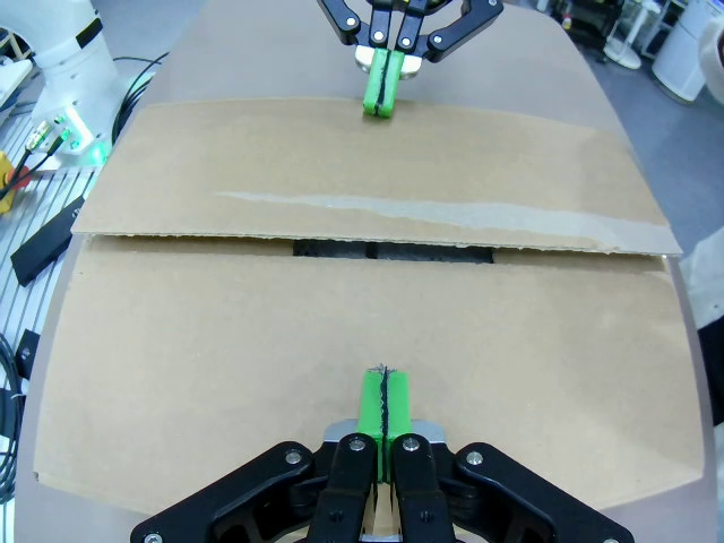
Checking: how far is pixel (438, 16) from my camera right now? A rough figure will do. 51 cm.
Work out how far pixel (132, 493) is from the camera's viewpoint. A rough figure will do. 14 cm.
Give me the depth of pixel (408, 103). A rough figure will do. 25 cm.
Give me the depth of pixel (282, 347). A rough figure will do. 16 cm.
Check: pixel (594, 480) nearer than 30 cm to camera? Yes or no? Yes.
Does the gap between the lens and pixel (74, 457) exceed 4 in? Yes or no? Yes.
